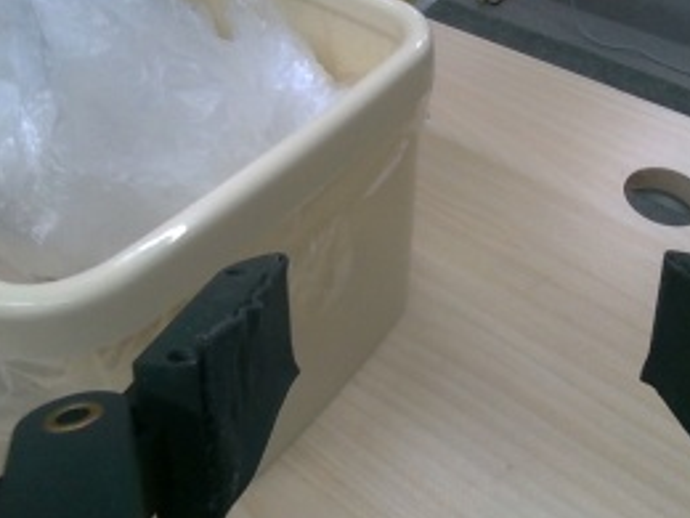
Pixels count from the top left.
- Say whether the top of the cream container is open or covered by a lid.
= Open, with no lid on
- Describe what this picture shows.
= A cream-coloured bin holding crumpled clear plastic stands on a light wood-grain surface, with the dark fingers of a gripper in the foreground.
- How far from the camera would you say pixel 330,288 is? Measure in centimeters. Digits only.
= 20.2
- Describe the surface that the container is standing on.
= It is a flat, light-coloured surface with a wood grain and a round hole in it.
